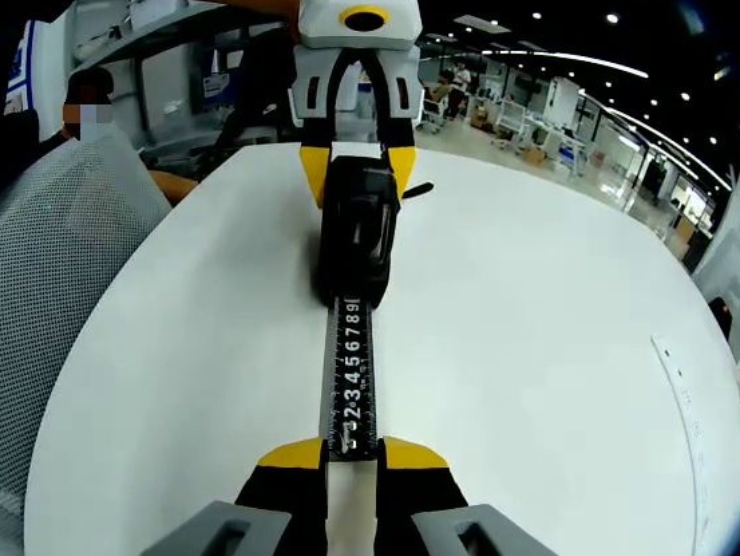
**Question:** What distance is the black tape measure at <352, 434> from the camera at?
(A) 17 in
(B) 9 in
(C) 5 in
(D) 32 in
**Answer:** C

